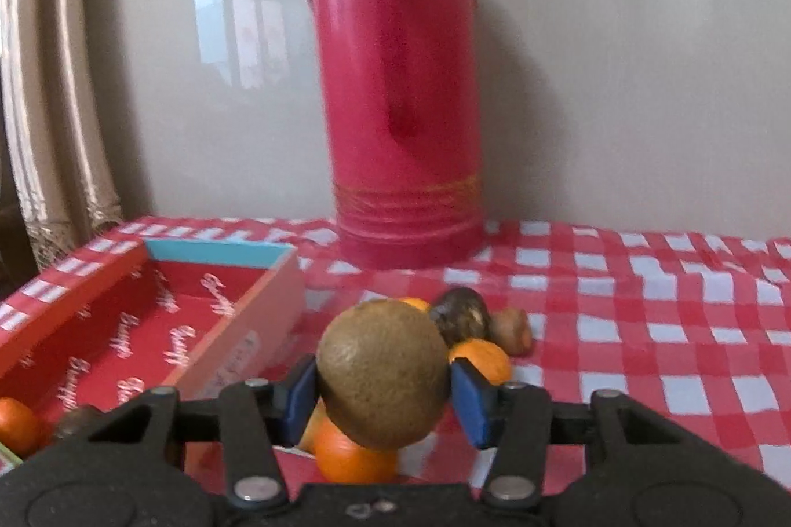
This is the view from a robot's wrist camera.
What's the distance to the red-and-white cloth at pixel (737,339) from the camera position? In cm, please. I'd say 24.1 cm.
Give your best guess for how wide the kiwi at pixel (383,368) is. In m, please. That'd be about 0.037 m.
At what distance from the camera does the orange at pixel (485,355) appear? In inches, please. Maybe 8.9 in.
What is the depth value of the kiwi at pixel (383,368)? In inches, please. The kiwi at pixel (383,368) sits about 4.5 in away.
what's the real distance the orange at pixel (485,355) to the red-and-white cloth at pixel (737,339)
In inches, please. ~8.3 in
